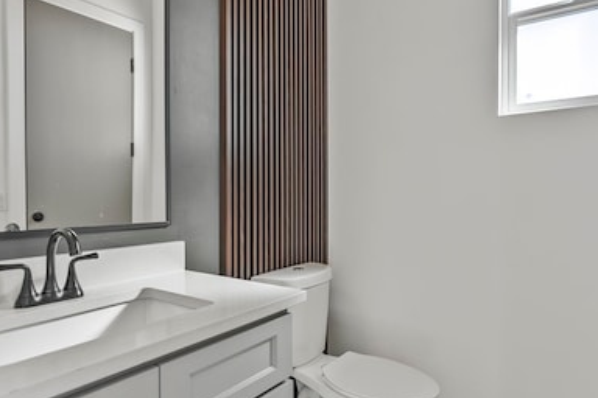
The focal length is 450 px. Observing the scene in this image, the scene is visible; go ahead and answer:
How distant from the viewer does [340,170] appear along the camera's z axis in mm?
2286

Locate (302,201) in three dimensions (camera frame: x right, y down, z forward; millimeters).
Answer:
(20, 11, 2143)

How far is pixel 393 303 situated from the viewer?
2106mm

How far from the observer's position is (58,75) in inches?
52.2

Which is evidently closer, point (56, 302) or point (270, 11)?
point (56, 302)

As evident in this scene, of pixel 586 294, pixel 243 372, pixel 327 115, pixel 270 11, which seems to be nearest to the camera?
pixel 243 372

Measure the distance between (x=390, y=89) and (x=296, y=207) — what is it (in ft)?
2.31

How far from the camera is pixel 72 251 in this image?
1217 mm

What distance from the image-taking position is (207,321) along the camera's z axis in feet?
3.42

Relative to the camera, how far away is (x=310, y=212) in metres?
2.20

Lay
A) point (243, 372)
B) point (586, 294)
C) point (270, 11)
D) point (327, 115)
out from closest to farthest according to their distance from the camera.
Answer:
point (243, 372)
point (586, 294)
point (270, 11)
point (327, 115)

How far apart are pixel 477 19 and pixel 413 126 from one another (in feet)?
1.66

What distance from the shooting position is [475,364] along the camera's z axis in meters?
1.89

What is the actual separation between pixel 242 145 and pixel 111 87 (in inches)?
21.4

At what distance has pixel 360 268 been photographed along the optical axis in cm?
221

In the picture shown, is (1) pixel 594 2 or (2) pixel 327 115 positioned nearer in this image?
(1) pixel 594 2

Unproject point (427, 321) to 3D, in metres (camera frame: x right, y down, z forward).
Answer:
(0.58, 0.55, 2.01)

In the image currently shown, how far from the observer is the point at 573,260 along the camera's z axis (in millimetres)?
1679

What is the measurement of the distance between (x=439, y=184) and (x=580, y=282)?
65 centimetres

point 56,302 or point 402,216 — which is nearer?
point 56,302

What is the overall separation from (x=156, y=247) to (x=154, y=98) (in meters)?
0.51

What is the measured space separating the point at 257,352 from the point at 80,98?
92 cm

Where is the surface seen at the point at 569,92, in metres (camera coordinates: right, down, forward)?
(1.05, -0.42, 1.75)
